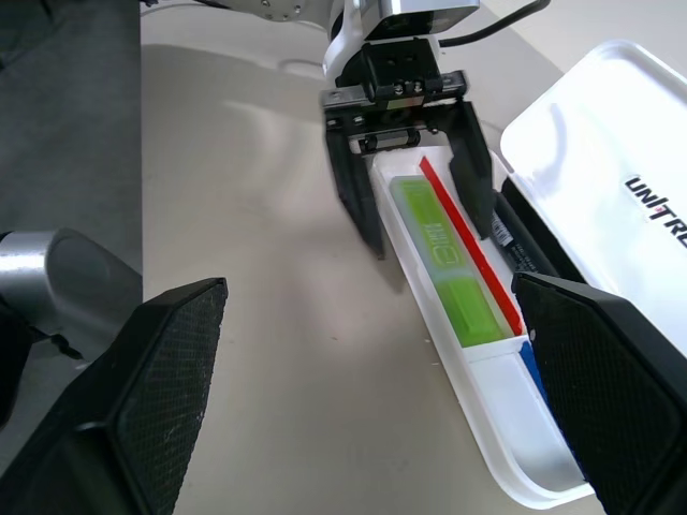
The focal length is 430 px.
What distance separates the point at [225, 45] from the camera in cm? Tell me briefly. The depth of the point at [225, 45] is 34.6 cm.
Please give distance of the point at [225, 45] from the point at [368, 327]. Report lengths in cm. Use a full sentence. As the crow flies, the point at [225, 45] to the point at [368, 327] is 27.3 cm.
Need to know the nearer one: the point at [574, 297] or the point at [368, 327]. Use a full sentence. Of the point at [574, 297] and the point at [368, 327], the shallower in depth is the point at [574, 297].
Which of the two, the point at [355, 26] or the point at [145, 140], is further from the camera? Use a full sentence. Of the two, the point at [355, 26] and the point at [145, 140], the farther is the point at [145, 140].
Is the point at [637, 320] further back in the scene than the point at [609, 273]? No
